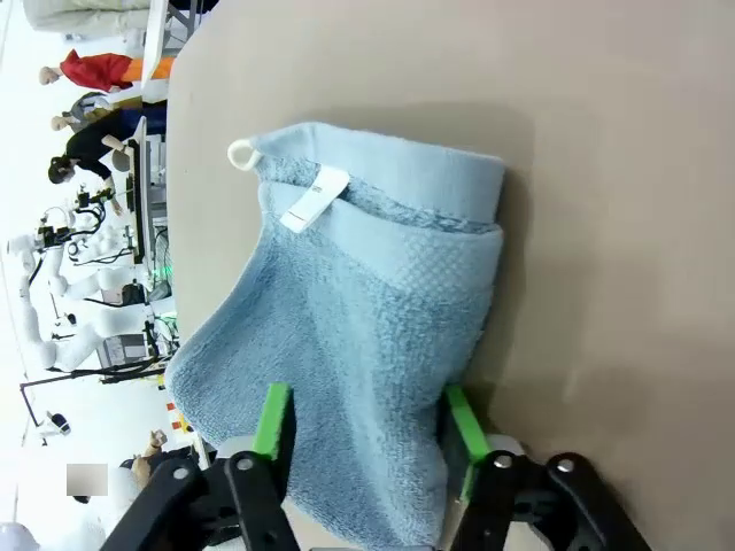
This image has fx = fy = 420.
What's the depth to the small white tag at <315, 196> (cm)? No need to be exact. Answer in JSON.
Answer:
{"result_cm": 17}
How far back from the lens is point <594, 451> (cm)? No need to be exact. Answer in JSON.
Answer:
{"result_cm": 10}
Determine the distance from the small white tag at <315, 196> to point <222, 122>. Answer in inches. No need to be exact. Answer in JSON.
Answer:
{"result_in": 10}
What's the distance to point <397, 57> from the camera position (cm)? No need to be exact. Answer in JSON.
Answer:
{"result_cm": 15}
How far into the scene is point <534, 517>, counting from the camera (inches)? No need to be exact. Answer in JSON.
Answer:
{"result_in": 4}
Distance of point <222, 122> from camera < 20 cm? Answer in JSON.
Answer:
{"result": false}
